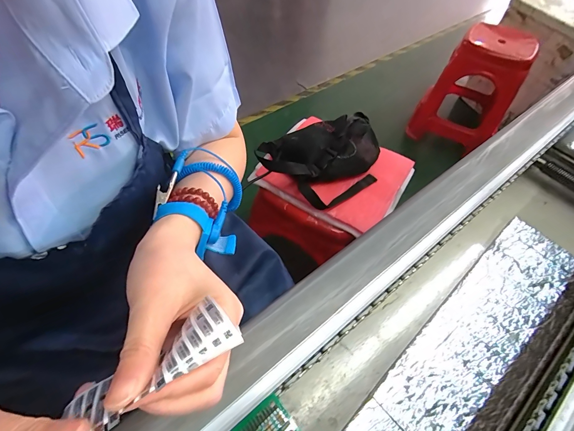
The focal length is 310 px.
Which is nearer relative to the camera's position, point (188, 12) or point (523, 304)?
point (188, 12)

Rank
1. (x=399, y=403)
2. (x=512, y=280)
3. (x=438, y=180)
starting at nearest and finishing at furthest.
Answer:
(x=399, y=403)
(x=438, y=180)
(x=512, y=280)

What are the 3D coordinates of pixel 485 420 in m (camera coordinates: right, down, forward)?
(0.187, 0.193, 0.289)

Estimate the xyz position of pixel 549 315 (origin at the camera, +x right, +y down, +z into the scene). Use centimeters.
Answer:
(30.4, 11.6, 35.3)

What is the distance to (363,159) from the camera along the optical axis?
26.65 inches

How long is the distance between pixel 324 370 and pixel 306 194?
0.382 metres

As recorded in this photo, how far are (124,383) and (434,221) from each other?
0.275 meters

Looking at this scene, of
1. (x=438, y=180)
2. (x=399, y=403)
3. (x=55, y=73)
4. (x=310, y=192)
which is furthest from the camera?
(x=310, y=192)

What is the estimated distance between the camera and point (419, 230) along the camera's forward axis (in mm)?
288

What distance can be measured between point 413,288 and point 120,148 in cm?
34.4

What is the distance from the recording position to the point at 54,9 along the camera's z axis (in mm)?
142

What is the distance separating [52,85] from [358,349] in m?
0.336

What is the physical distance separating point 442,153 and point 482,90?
0.490 metres

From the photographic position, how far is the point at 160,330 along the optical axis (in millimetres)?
160

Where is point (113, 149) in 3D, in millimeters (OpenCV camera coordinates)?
(-134, -51, 235)

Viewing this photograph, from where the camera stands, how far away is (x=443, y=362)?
316mm

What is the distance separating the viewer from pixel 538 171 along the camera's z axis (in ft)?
1.583

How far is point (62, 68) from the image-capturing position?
0.150 meters

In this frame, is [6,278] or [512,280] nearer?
[6,278]

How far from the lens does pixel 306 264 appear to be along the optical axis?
70.8cm

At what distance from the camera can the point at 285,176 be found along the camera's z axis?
66.1 cm

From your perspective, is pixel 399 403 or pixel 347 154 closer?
pixel 399 403

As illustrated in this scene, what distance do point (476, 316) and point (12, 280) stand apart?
1.435 ft
